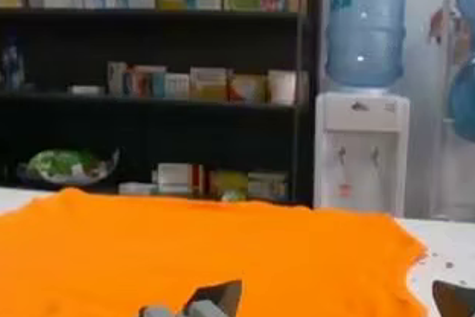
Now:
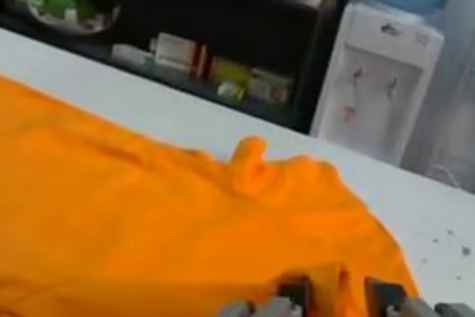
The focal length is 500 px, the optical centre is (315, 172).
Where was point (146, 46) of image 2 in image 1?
[149, 179]
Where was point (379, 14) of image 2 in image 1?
[347, 96]
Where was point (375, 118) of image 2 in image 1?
[369, 187]
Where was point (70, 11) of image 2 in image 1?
[76, 166]
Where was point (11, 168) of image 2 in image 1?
[78, 285]
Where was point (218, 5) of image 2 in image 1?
[205, 126]
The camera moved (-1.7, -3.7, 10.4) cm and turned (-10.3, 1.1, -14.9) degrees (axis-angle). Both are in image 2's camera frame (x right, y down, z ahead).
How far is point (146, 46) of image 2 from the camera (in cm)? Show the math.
Same point in image 1: (149, 179)
Lens distortion: small
With the camera's turn undone = (149, 179) rotated by (10.3, -1.1, 14.9) degrees = (150, 43)
Parallax in x = 150 - 146 = 4 px, too small to triangulate
Depth ≈ 195.1 cm
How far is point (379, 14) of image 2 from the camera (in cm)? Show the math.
Same point in image 1: (347, 96)
Lens distortion: small
With the camera's turn undone = (347, 96) rotated by (10.3, -1.1, 14.9) degrees = (370, 12)
Parallax in x = 370 - 379 = -9 px, too small to triangulate
Depth ≈ 142.8 cm
